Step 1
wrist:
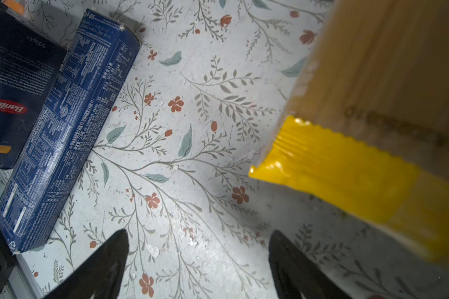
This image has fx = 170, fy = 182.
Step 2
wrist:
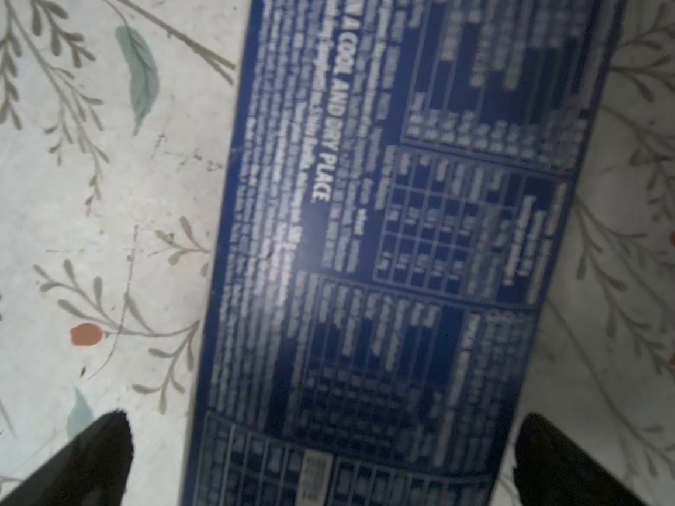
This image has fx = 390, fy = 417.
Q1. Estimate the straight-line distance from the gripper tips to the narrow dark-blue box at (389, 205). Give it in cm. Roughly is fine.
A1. From the end effector fingertips to the narrow dark-blue box at (389, 205) it is 6 cm.

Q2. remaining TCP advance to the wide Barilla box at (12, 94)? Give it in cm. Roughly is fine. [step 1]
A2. In the gripper's forward direction, the gap from the tips to the wide Barilla box at (12, 94) measures 16 cm.

